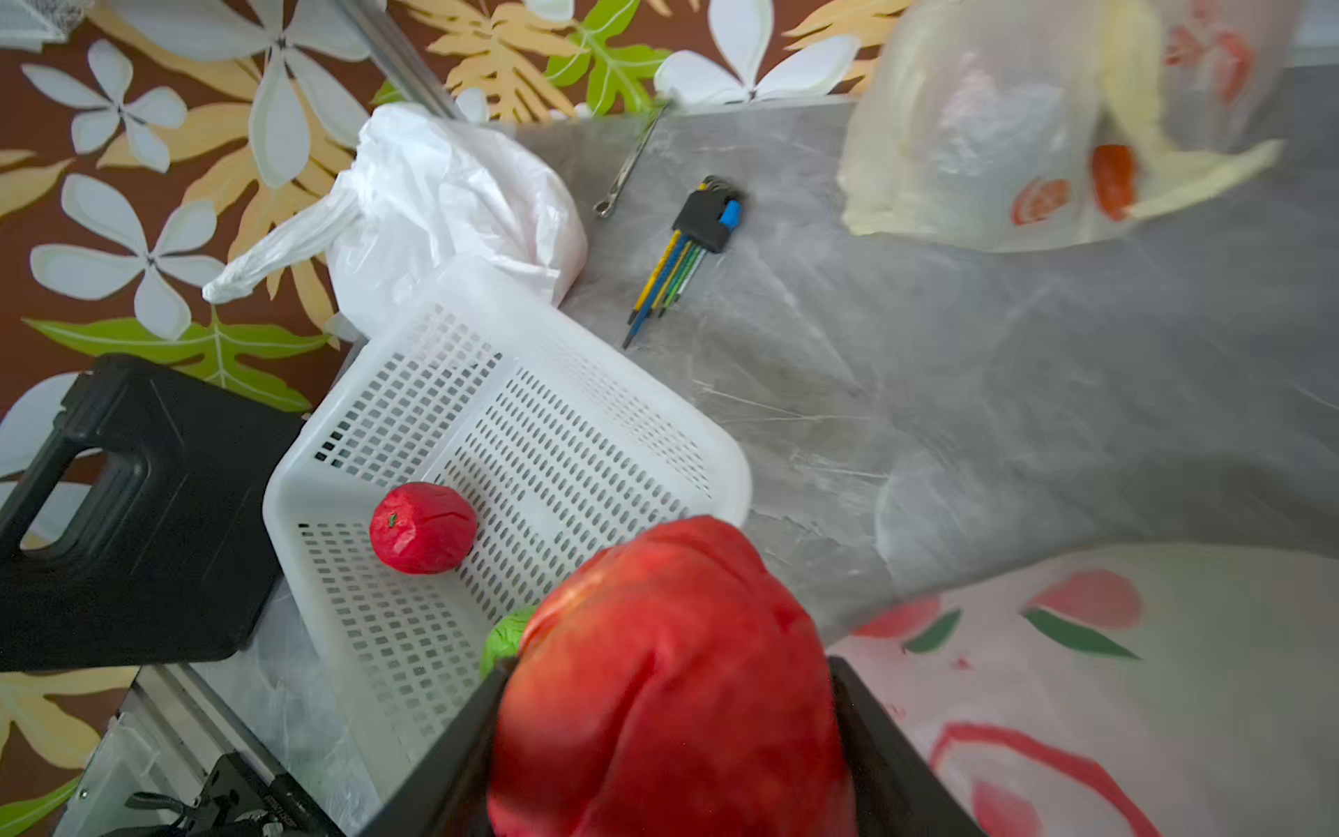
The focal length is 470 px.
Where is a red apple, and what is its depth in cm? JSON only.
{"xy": [674, 688], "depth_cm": 6.9}
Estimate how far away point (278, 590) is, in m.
0.498
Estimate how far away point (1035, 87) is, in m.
0.253
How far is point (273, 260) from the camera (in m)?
0.385
